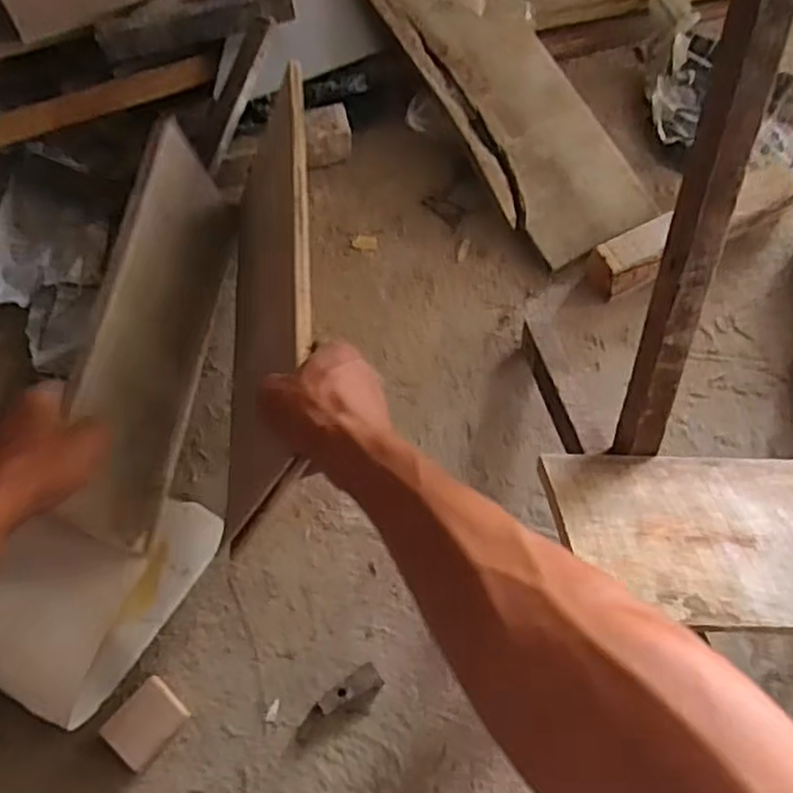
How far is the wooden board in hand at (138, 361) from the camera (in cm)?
61.8
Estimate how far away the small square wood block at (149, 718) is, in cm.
55.0
